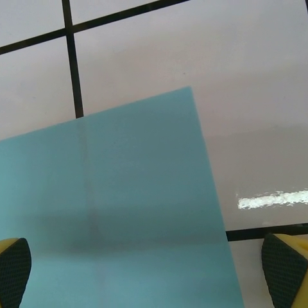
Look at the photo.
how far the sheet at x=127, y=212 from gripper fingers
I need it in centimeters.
roughly 1.9 centimetres
